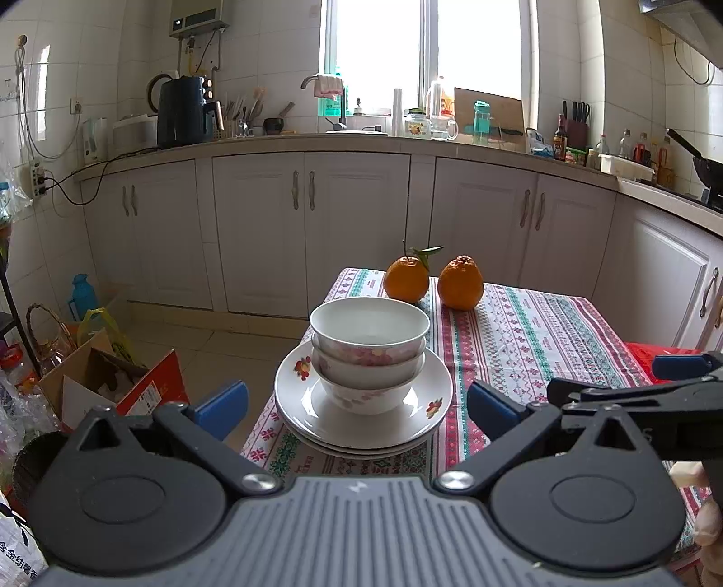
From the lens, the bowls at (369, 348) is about 264 mm away.
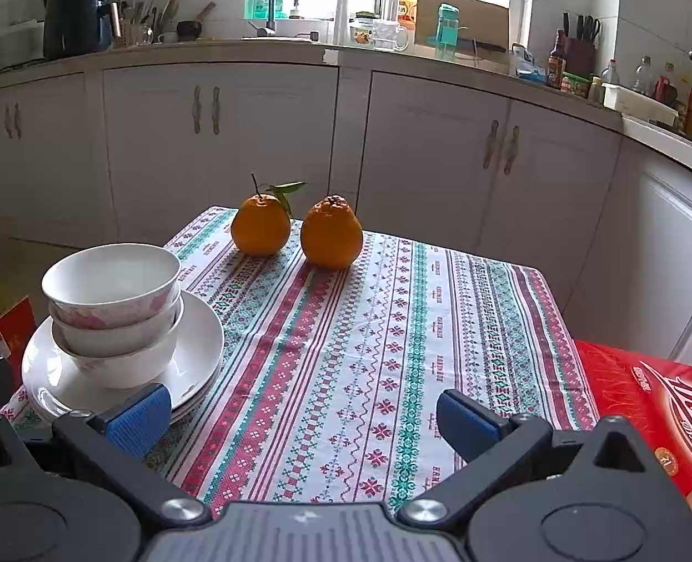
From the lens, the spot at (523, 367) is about 421 mm away.
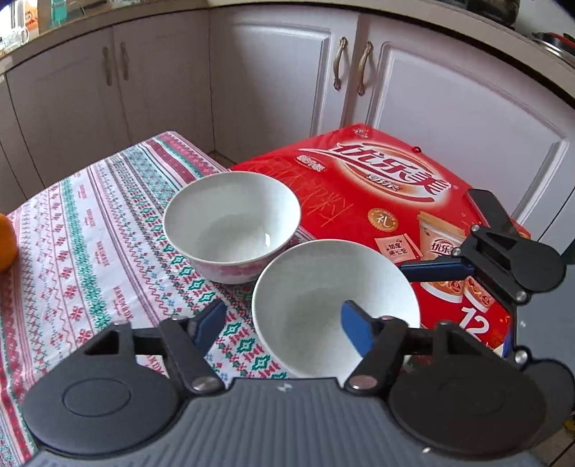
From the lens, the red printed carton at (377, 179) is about 366 mm away.
